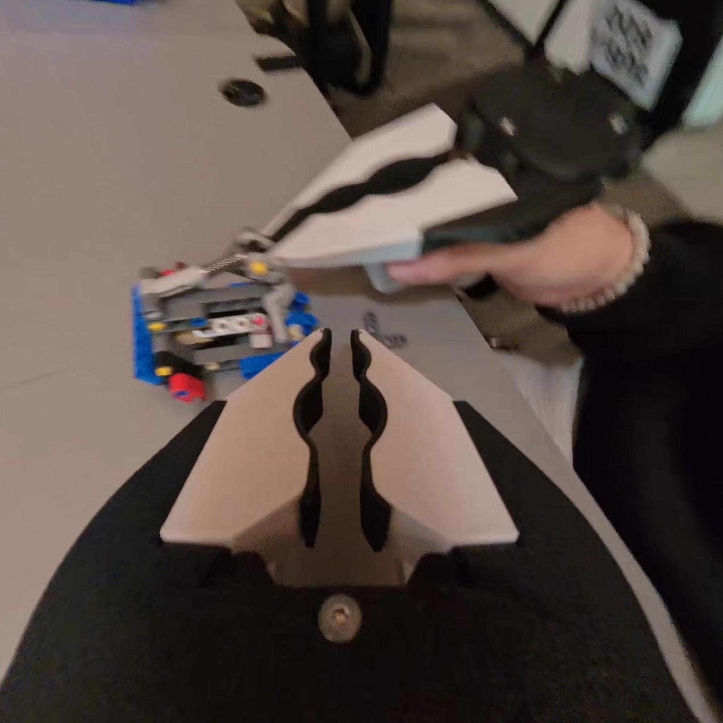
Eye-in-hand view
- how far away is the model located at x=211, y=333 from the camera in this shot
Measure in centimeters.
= 15
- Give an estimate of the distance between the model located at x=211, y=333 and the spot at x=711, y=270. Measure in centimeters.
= 28
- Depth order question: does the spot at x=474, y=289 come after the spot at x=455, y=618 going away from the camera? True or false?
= true
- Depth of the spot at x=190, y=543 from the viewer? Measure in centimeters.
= 6
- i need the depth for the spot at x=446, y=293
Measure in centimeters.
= 24
